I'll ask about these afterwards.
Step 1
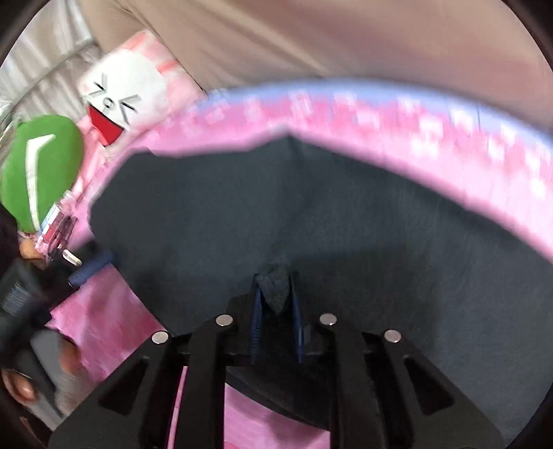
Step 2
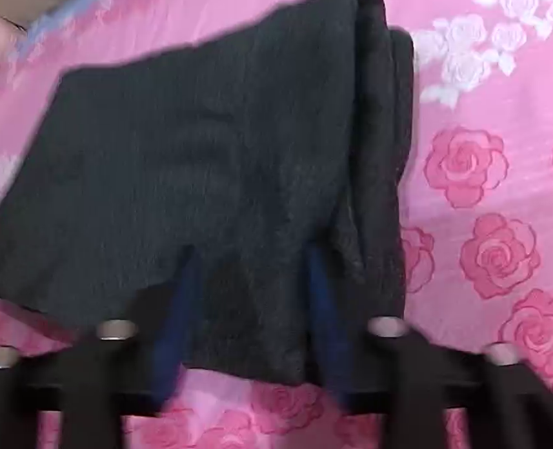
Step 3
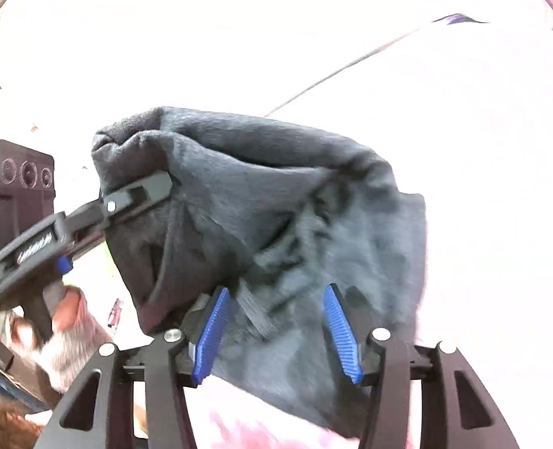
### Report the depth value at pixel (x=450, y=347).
Roughly 5.9 centimetres

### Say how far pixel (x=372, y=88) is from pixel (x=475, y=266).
Roughly 31.9 centimetres

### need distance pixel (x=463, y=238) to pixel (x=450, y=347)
Roughly 9.5 centimetres

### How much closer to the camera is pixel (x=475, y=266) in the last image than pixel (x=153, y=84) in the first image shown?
31.8 centimetres

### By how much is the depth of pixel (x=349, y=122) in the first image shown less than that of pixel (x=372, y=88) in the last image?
7.0 centimetres

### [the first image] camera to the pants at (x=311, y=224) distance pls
Roughly 14.6 centimetres

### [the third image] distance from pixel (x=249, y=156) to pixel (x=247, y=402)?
Roughly 18.6 centimetres

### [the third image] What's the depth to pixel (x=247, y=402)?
Roughly 15.0 centimetres

